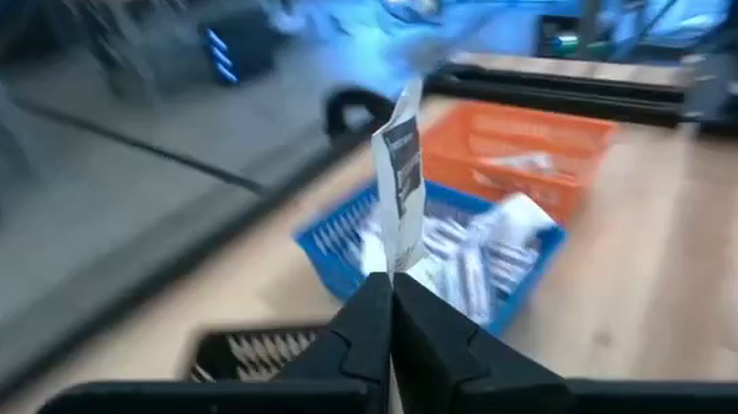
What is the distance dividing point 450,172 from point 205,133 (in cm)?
281.1

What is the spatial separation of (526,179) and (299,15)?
4624mm

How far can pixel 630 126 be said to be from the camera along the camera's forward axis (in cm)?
53.0

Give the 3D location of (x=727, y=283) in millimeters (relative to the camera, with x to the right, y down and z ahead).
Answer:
(257, 55, 320)

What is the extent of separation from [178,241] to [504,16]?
3026 mm

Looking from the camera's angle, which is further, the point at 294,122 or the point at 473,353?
the point at 294,122

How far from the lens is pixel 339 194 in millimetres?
482

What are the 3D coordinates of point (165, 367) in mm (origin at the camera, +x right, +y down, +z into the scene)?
(-150, 118, 312)

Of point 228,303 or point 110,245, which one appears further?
point 110,245

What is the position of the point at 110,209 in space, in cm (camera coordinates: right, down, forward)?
(-134.9, 1.1, 222.2)

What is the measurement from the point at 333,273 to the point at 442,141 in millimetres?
211

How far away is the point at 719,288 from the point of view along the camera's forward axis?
1.038 ft

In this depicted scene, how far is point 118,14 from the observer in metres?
3.21

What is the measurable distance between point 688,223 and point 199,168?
244.8 centimetres

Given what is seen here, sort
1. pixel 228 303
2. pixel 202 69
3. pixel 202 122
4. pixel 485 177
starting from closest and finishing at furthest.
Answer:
pixel 228 303
pixel 485 177
pixel 202 122
pixel 202 69

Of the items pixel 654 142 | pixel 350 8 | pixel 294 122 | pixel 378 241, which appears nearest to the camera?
pixel 378 241

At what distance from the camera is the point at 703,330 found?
28.9 centimetres

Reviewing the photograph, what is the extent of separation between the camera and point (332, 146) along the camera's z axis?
21.54 inches

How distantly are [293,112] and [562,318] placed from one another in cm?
286.7

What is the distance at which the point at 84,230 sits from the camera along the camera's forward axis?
2071 millimetres

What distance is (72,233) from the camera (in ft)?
6.81

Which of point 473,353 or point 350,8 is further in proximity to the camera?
point 350,8

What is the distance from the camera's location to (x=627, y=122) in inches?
21.20
